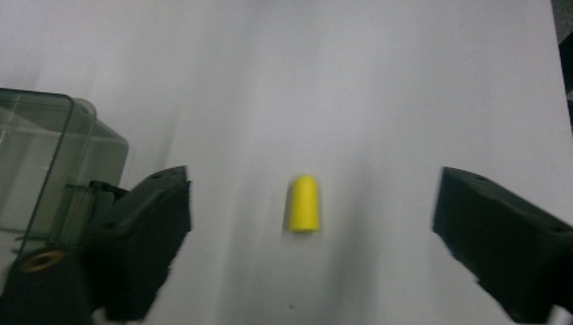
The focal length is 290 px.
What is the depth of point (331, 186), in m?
0.14
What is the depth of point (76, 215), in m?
0.10
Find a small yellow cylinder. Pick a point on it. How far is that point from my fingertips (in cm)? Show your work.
Where the fingertips would meet: at (311, 182), depth ≈ 11.4 cm
Small yellow cylinder: at (306, 203), depth ≈ 12.3 cm
Forward = object depth - fingertip depth = 12.3 - 11.4 = 0.9 cm
Right of the fingertips ≈ -0.1 cm
Down from the fingertips ≈ 1.0 cm
Straight-line distance = sqrt(forward^2 + right^2 + down^2) = sqrt(0.9^2 + (-0.1)^2 + 1.0^2) = 1.3 cm
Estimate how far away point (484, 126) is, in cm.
14.7
